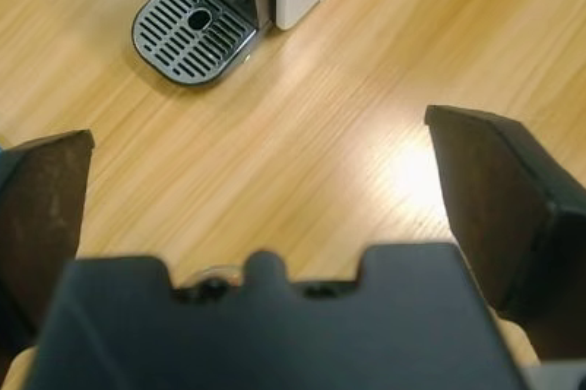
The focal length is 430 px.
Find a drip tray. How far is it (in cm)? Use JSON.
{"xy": [189, 35], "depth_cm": 34.0}
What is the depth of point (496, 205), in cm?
9.3
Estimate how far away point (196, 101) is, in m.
0.355
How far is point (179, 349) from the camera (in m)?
0.049
